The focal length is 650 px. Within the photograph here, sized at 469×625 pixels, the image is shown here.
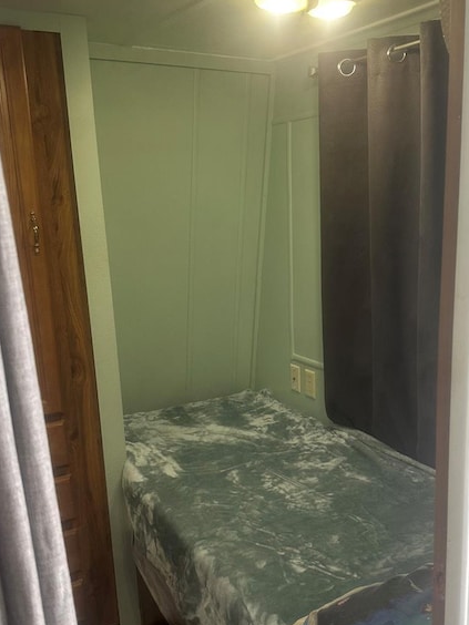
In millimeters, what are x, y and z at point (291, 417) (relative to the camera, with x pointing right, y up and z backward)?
(242, -449, -2740)

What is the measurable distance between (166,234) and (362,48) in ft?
3.42

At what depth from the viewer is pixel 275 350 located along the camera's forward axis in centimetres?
295

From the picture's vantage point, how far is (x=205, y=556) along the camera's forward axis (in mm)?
1784

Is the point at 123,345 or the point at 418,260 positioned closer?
the point at 418,260

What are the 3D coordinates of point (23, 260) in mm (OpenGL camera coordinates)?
(-658, 159, -2081)

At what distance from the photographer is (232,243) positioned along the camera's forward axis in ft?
9.61

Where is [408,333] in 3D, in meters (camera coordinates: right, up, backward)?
(0.58, -0.07, -2.15)

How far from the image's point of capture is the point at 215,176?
2810 millimetres

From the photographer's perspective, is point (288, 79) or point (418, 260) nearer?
point (418, 260)

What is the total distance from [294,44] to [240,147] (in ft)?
1.57

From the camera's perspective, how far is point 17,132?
6.64ft

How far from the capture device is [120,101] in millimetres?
2556

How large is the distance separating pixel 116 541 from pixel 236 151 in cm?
166

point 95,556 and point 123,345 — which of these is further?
point 123,345

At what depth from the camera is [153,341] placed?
281 centimetres

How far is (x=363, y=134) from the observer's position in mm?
2276

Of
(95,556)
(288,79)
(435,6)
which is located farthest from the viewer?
(288,79)

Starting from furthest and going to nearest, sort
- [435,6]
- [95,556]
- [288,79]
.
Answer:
[288,79] → [95,556] → [435,6]

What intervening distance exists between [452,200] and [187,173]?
195 centimetres

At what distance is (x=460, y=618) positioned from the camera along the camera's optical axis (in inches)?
38.5

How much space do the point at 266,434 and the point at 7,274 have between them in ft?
6.56

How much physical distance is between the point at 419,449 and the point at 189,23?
160cm
